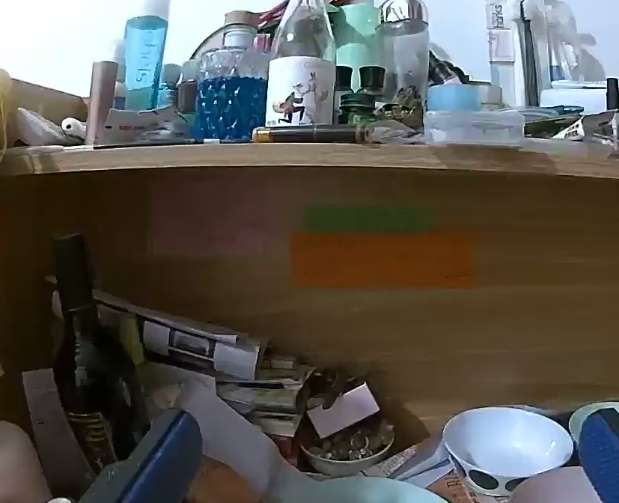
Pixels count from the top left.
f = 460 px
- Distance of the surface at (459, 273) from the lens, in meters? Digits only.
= 0.508
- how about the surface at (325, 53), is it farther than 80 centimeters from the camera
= no
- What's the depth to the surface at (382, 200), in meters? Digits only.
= 0.504
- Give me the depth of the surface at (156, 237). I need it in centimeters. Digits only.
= 53.4
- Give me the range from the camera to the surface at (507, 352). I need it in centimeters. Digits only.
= 51.5
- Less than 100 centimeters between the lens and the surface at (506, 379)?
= yes
